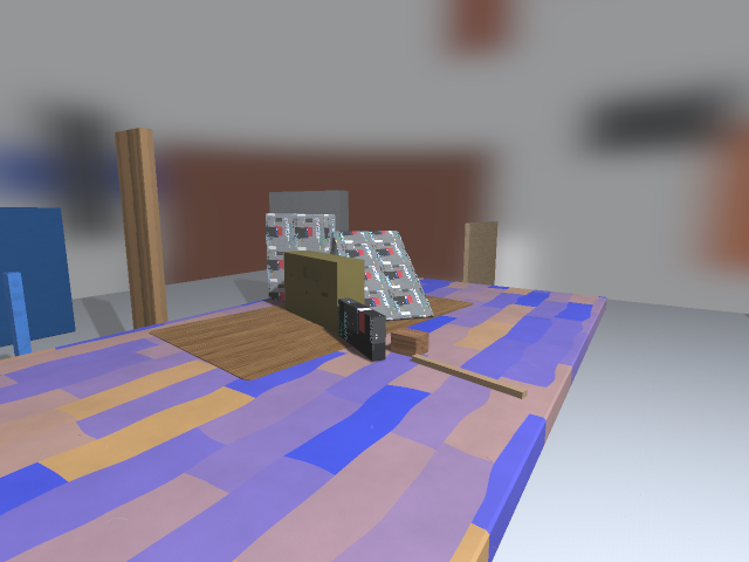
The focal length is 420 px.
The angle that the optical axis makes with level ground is 10°.
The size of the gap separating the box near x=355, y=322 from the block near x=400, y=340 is 2.1 centimetres.
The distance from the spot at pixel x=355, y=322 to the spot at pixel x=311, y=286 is 15.2 centimetres.
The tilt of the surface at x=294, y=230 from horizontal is 90°.
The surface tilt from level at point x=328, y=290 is 86°.
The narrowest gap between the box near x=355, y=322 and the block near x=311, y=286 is 1.1 centimetres.
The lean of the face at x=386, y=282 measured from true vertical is 52°.
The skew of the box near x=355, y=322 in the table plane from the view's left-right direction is 65°.
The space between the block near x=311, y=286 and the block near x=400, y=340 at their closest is 9.7 centimetres.
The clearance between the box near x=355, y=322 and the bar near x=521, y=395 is 3.2 centimetres.
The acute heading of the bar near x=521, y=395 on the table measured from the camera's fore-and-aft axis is 44°.
